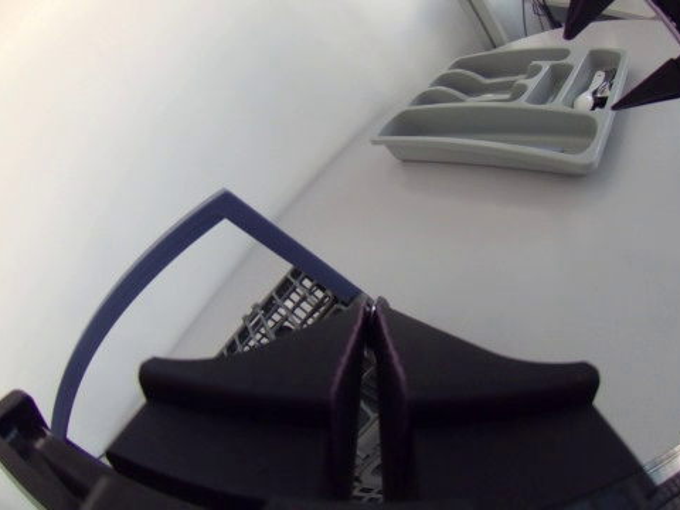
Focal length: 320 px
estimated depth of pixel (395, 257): 36.7 centimetres
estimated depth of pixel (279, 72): 62.6 centimetres
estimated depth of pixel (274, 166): 67.7 centimetres
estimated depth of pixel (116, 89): 46.5 centimetres
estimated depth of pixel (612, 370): 14.3 centimetres
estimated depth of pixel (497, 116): 35.5 centimetres
